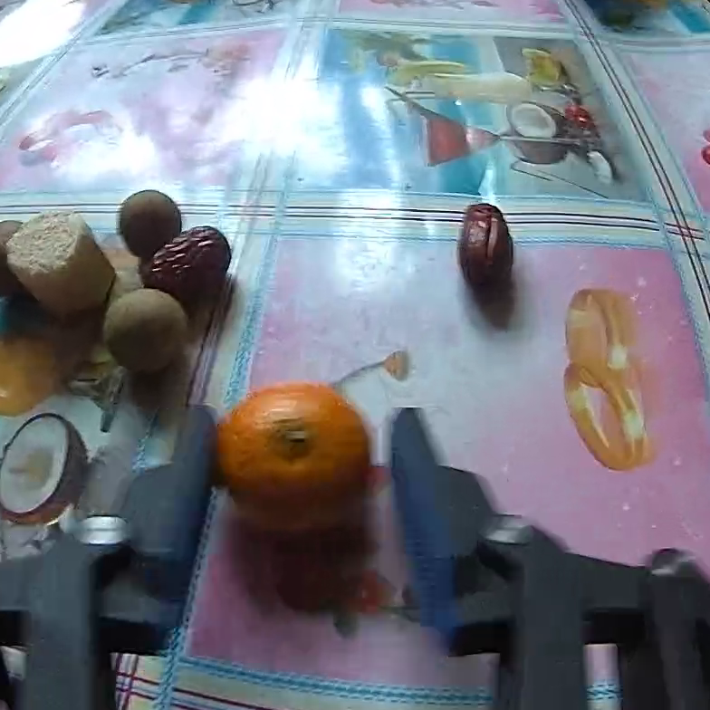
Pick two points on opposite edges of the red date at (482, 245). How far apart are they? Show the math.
Physical size ~ 1.6 cm
Endpoints: (457, 245), (513, 245)
Size in the image = 513 - 457 = 56 px
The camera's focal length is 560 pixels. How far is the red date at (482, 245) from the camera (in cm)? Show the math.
Distance = focal length * physical size / size in the image = 560 * 1.6 / 56 = 16.0 cm
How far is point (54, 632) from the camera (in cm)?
5.6
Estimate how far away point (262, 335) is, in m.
0.156
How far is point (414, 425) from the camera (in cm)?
11.2
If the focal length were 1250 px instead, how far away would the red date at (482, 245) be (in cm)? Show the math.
Distance = focal length * physical size / size in the image = 1250 * 1.6 / 56 = 35.7 cm
